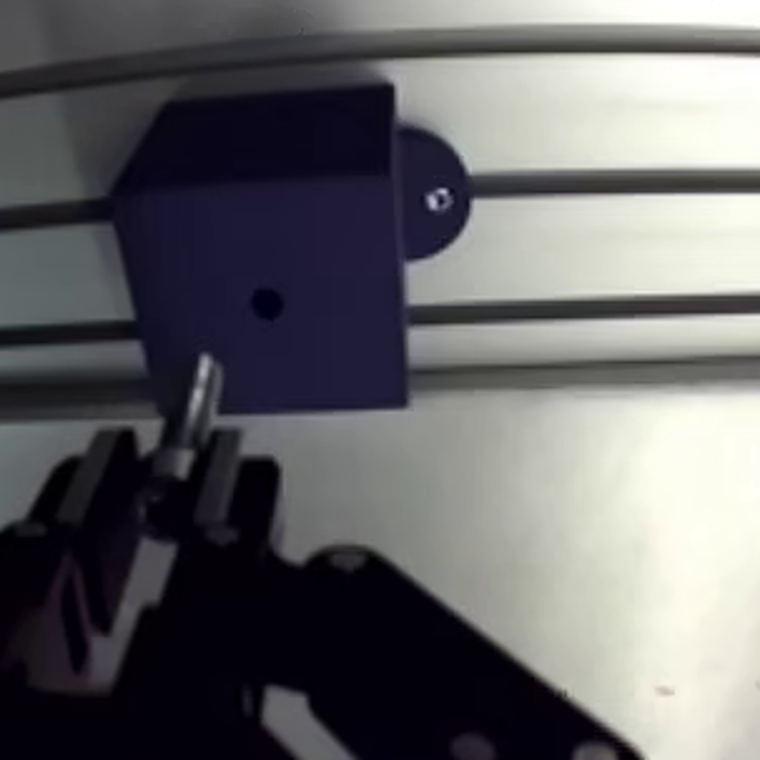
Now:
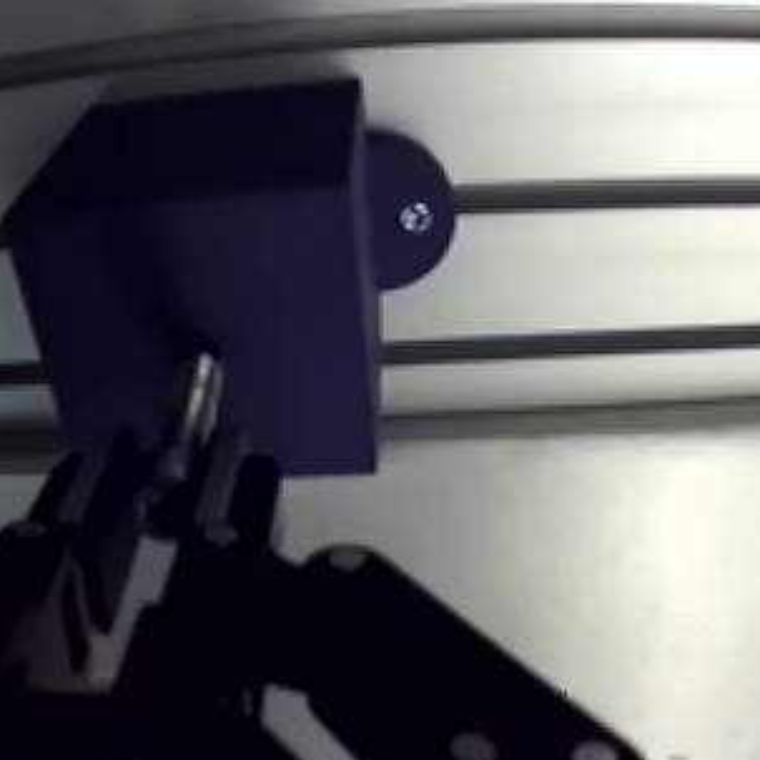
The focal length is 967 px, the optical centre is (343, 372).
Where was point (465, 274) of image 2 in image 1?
[479, 248]
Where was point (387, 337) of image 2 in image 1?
[412, 301]
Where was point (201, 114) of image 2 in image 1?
[265, 112]
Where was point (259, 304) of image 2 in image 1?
[320, 271]
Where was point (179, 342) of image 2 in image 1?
[252, 301]
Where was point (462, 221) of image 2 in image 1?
[477, 204]
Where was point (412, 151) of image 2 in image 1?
[437, 145]
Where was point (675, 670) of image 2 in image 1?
[662, 604]
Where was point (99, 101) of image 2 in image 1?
[172, 99]
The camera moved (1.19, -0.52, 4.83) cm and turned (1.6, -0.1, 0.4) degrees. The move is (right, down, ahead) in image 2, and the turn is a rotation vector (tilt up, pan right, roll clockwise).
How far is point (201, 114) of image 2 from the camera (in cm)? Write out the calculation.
Match in image 1: (265, 112)
Lens distortion: too large to triangulate
Depth by eye ≈ 23.2 cm
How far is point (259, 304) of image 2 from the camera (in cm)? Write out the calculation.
Match in image 1: (320, 271)
Lens distortion: small
With the camera's turn undone = (320, 271) rotated by (-1.6, 0.1, -0.4) degrees = (321, 298)
Parallax in x = 321 − 259 = 62 px
Pixels from centre = 321 − 343 = -22 px
Depth = (focal length × move right − pixels from centre × move ahead) / parallax = (967 × 1.19 − (-22) × 4.83) / 62 = (1150.73 − (-106.26)) / 62 = 1256.99 / 62 = 20.3 cm
